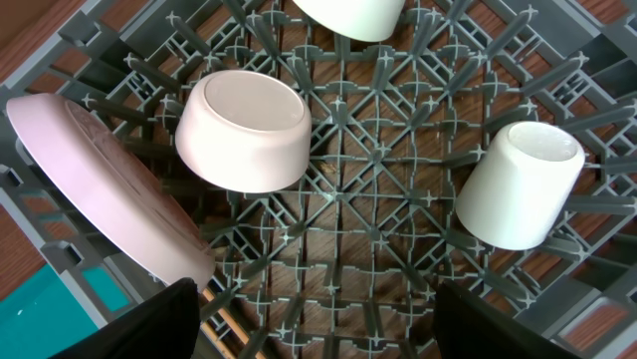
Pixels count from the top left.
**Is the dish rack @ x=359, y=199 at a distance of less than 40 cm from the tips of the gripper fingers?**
yes

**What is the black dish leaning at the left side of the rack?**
The dish leaning at the left is pink, not black, and it looks like a bowl or plate.

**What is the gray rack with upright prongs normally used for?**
Holding dishes

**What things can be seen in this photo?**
Gray rack, pink dishes, white cups, gripper fingers

